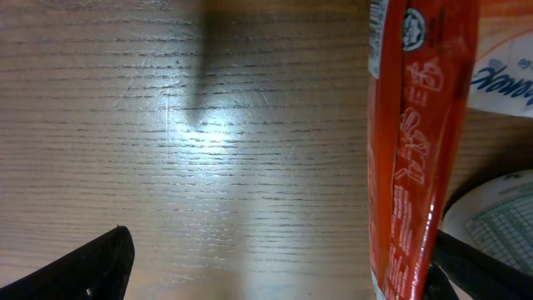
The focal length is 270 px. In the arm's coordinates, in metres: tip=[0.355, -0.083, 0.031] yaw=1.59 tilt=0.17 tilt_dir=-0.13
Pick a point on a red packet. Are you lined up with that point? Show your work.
Red packet: pixel (408, 76)
Spot straight below the gripper: (266, 170)
Gap right in the image ≈ 0.033 m
Gap up in the image ≈ 0.061 m
Image right, in the arm's axes = (cos(yaw), sin(yaw)) = (cos(1.59), sin(1.59)) = (-0.019, 1.000)
Image up, in the arm's axes = (-sin(yaw), cos(yaw)) = (-1.000, -0.019)
Move = gap right · image right + gap up · image up = 0.033 · (-0.019, 1.000) + 0.061 · (-1.000, -0.019) = (-0.062, 0.032) m
Goal = tip + move = (0.355, -0.083) + (-0.062, 0.032) = (0.293, -0.051) m
Length of the move = √((-0.062)² + 0.032²) = 0.070 m
Lined up (within 0.02 m)? 0.070 ≥ 0.02, so no
